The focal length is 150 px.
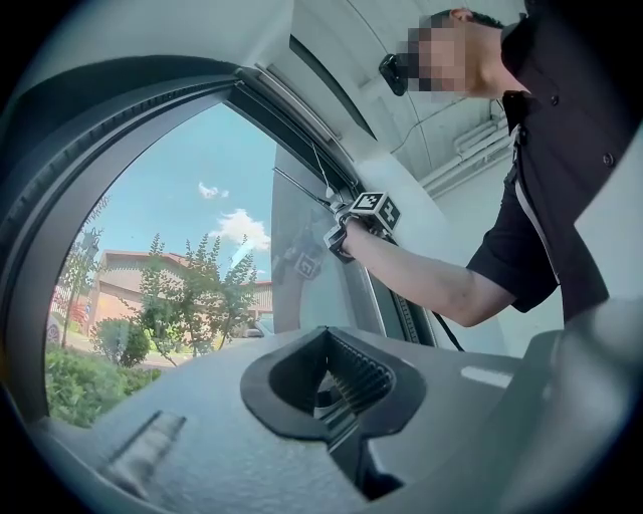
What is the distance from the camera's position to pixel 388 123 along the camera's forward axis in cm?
127.7

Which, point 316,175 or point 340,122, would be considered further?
point 340,122

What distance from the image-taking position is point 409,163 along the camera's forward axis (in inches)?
68.22

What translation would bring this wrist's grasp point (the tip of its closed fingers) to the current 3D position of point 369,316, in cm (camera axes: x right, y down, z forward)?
(15.0, 17.1, 39.0)

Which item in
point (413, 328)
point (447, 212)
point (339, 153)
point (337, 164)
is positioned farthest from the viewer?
point (447, 212)

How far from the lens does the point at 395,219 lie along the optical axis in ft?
0.930

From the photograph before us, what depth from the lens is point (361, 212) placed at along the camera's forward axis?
11.31 inches

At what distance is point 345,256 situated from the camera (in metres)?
0.337

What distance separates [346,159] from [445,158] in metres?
2.008

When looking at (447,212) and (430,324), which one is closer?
(430,324)

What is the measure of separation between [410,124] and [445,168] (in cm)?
75.6

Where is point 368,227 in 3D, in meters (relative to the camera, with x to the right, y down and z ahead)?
(0.094, -0.056, 0.316)

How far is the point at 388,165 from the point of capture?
71.4 centimetres

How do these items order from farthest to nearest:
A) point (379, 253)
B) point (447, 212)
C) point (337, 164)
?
point (447, 212)
point (337, 164)
point (379, 253)

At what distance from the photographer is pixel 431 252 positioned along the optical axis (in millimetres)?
487

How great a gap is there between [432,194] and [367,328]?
2168mm

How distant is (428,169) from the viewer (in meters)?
1.845

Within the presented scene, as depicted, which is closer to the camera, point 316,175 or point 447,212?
point 316,175

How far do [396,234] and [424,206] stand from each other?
0.168 m

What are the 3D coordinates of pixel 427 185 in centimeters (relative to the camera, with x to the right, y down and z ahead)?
(138.0, -91.5, 170.0)

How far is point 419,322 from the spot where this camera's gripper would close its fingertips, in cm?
46.2

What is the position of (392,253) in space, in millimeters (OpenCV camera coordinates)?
(119, 0, 251)

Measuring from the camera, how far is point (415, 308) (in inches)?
17.36

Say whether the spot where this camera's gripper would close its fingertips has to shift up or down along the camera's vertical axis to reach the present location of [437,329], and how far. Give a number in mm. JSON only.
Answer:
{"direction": "down", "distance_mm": 199}

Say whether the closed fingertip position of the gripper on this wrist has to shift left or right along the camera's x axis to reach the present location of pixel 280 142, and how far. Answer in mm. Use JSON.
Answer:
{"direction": "left", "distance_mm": 175}

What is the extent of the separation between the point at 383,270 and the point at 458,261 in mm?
390

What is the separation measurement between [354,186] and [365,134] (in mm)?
569
